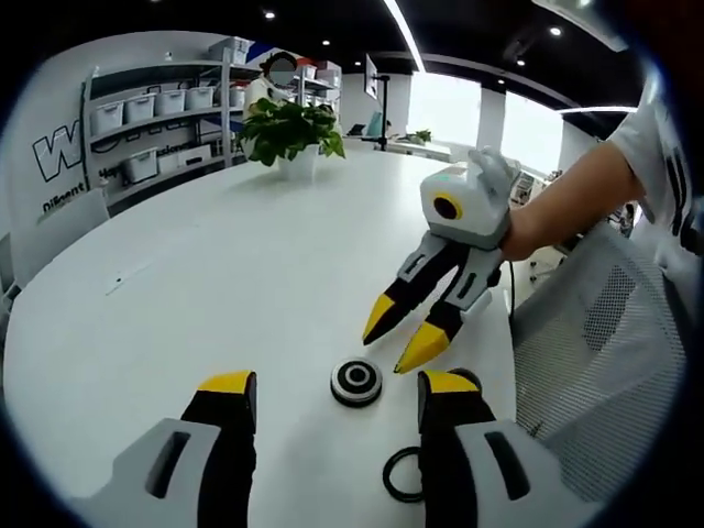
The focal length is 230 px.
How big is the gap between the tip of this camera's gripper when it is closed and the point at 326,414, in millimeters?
79

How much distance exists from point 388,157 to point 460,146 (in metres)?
4.294

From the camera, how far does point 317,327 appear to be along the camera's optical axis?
0.241 meters

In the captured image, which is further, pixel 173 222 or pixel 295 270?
pixel 173 222

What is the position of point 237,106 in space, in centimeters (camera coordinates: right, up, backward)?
(-122.6, 179.8, -192.3)

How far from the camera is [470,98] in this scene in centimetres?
367.6

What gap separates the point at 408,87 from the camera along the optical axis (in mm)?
4099

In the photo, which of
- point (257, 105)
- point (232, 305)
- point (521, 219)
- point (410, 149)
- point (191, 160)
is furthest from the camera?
point (410, 149)

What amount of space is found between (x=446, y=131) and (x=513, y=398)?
222.61 inches

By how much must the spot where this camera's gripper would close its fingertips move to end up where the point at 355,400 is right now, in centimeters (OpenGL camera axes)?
(0.3, -4.5, -4.4)

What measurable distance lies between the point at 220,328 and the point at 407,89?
5.959 metres

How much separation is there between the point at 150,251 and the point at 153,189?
7.364 ft

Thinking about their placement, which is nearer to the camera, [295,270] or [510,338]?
[510,338]

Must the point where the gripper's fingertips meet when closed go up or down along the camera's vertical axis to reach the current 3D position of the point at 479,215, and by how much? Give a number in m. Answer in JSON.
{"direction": "up", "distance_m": 0.100}

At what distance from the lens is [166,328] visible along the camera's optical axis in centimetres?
21.2

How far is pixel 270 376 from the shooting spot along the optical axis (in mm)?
186

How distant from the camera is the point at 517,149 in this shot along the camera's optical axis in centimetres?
368.6

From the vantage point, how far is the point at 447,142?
4420mm

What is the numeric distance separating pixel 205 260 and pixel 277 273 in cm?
14.1

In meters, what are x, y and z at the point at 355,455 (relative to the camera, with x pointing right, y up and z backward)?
(0.007, -0.141, -0.132)

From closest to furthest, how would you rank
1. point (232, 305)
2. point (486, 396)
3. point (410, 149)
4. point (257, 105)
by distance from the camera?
1. point (486, 396)
2. point (232, 305)
3. point (257, 105)
4. point (410, 149)

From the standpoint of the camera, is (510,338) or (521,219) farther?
(510,338)

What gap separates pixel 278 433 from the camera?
143 mm

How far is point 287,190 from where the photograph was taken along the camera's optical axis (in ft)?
2.145

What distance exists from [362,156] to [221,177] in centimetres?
84.0

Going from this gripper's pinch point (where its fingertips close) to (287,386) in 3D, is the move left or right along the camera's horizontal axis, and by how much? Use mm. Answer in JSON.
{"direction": "left", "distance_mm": 55}

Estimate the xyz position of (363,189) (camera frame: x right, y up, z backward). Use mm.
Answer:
(49, 235, -676)
